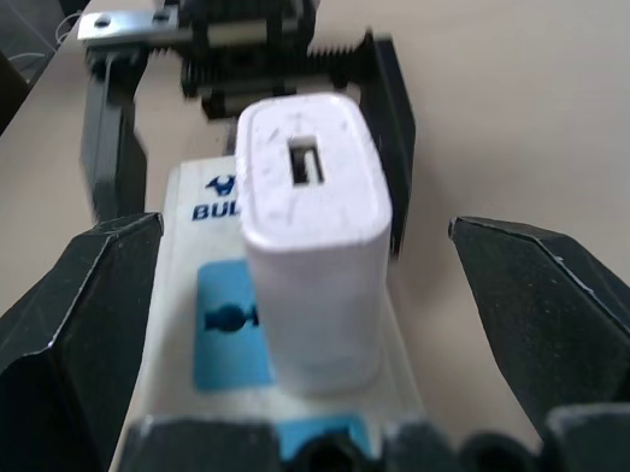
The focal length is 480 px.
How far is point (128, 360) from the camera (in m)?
0.078
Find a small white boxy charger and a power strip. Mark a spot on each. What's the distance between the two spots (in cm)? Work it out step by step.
Small white boxy charger: at (313, 195), depth ≈ 7.8 cm
Power strip: at (206, 363), depth ≈ 9.9 cm
Offset across the image ≈ 4.1 cm
Depth offset = 9.9 - 7.8 = 2.1 cm
Distance = √(offset across the image² + depth offset²) = √(4.1² + 2.1²) = 4.6 cm
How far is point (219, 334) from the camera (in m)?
0.103
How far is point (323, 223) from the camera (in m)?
0.073
